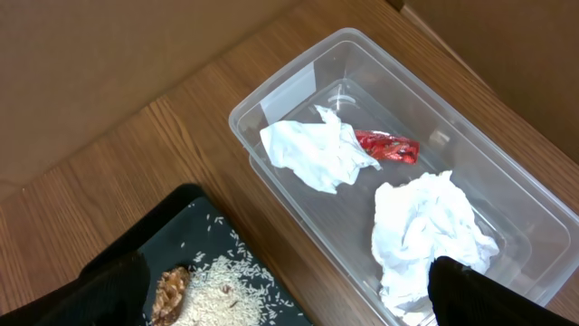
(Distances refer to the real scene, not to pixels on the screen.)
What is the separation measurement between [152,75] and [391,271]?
1.335 ft

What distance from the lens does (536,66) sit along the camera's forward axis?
0.363 metres

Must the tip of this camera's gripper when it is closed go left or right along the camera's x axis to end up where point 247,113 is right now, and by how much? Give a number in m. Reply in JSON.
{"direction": "left", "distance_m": 0.047}

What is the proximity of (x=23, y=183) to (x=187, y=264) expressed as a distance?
0.285m

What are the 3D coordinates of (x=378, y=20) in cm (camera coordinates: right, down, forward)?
(14.1, -23.1, 46.9)

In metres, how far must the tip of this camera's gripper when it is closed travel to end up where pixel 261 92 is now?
0.252

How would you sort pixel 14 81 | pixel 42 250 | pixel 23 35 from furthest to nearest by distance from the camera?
1. pixel 42 250
2. pixel 14 81
3. pixel 23 35

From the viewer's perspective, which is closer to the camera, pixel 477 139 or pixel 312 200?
pixel 477 139

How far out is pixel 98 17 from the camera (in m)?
0.318

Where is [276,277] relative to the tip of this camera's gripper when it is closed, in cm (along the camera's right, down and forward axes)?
(-1.7, 10.5, 26.6)

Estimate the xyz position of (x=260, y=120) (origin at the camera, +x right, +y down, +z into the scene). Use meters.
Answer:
(-0.037, -0.052, 0.351)

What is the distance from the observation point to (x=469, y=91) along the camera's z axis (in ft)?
1.367

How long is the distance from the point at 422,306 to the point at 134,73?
0.464 meters

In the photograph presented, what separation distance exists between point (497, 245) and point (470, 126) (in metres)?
0.156

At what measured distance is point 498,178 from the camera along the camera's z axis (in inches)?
11.78

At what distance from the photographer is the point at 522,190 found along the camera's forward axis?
0.925 feet

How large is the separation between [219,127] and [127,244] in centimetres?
19.5

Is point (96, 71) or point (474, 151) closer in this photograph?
point (474, 151)

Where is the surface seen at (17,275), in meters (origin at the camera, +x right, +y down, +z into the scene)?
(-0.368, 0.150, 0.392)

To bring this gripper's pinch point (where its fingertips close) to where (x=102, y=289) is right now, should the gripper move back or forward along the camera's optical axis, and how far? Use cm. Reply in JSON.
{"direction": "back", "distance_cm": 2.3}

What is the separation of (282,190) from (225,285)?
0.151 metres

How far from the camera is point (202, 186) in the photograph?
406 millimetres

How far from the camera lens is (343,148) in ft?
1.175

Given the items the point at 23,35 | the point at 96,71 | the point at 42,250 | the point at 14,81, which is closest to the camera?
the point at 23,35

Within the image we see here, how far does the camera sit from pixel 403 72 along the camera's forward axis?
314 mm

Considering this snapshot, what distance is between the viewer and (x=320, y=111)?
36.4 centimetres
